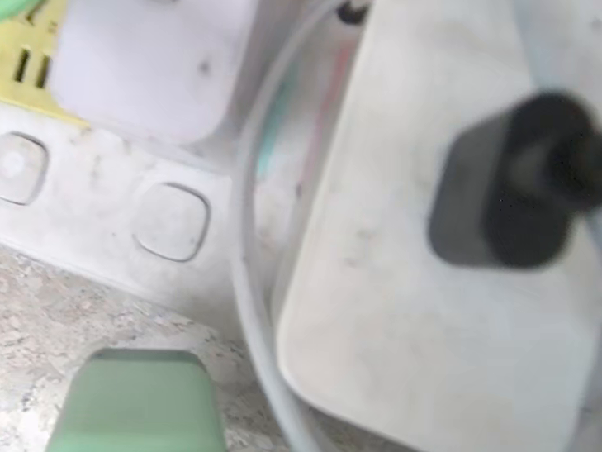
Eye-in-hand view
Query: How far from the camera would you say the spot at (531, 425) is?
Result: Approx. 2.9 inches
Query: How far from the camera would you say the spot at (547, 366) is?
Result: Approx. 2.9 inches
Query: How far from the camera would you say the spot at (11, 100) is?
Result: Approx. 4.9 inches
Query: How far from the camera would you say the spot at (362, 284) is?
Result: Approx. 2.8 inches
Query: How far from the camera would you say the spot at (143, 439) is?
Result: Approx. 2.9 inches
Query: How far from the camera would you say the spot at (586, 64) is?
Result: Approx. 2.9 inches
